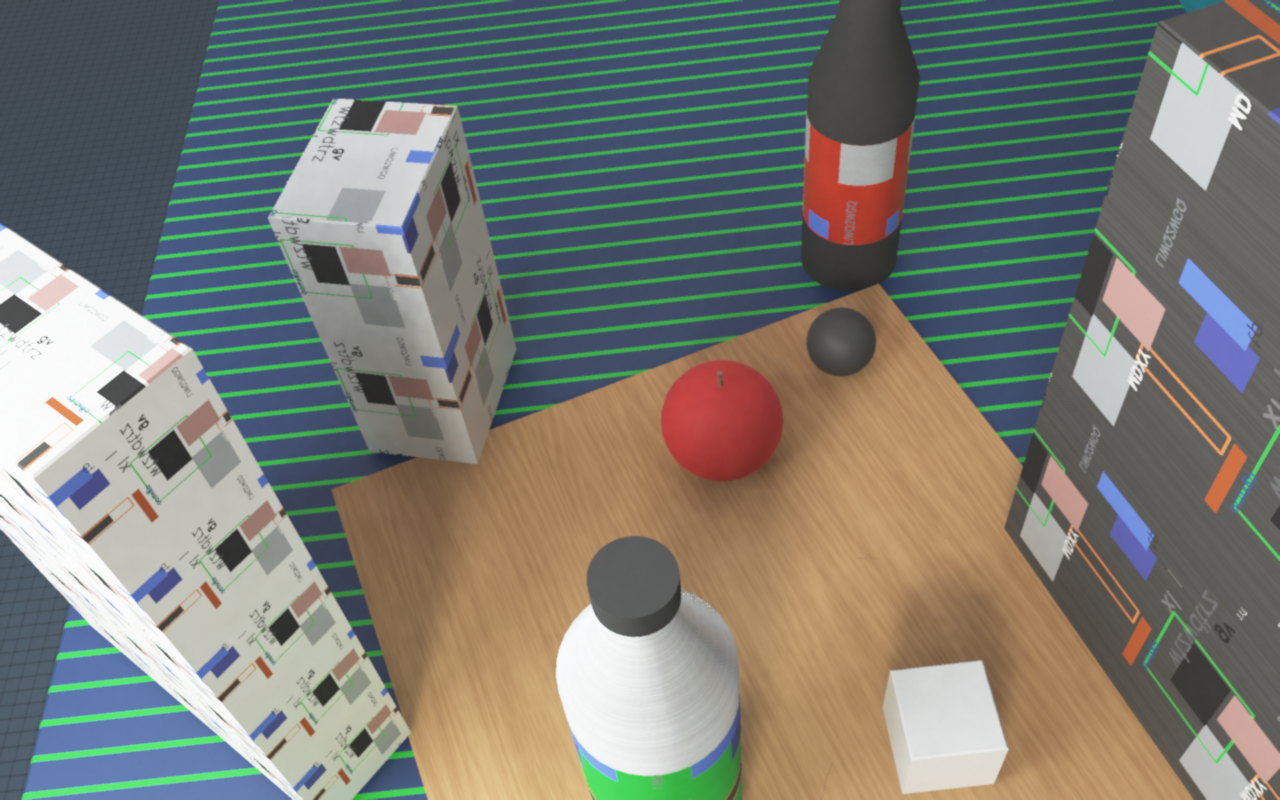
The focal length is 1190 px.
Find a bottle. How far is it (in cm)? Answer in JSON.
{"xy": [651, 682], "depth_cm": 39.6}
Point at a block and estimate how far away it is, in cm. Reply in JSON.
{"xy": [943, 727], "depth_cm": 51.4}
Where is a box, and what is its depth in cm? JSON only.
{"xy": [400, 275], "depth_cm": 55.5}
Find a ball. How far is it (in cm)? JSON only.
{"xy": [841, 341], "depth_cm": 66.3}
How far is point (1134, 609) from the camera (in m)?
0.520
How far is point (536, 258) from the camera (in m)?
0.776
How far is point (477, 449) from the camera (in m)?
0.669
